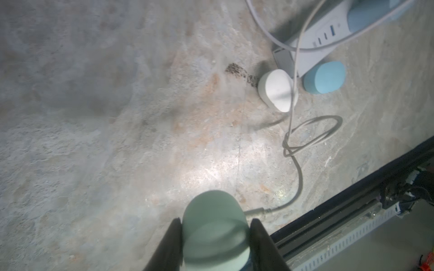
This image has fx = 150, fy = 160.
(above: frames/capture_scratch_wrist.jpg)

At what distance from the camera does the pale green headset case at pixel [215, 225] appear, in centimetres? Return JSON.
{"result_cm": 7.7}
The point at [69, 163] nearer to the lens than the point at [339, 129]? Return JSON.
{"result": true}
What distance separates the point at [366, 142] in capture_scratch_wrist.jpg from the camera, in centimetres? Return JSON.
{"result_cm": 31.8}
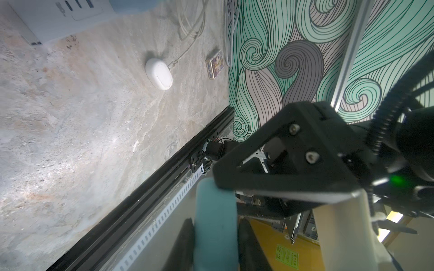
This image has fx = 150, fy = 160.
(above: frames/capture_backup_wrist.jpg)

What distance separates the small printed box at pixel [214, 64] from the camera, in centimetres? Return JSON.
{"result_cm": 48.9}
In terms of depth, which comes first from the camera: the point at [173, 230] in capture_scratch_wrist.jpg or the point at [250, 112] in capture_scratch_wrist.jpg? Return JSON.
{"result": "point at [173, 230] in capture_scratch_wrist.jpg"}
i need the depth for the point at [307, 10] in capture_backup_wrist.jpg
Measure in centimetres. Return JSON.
{"result_cm": 50.9}
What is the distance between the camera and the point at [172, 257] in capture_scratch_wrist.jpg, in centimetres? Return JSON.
{"result_cm": 7.1}
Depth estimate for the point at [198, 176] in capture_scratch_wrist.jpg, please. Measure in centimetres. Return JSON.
{"result_cm": 22.4}
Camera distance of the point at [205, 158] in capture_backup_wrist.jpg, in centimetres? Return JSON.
{"result_cm": 54.7}
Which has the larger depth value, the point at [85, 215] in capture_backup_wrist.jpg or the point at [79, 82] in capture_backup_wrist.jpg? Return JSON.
{"result": "point at [85, 215] in capture_backup_wrist.jpg"}
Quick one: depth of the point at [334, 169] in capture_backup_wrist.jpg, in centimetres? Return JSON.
{"result_cm": 9.0}
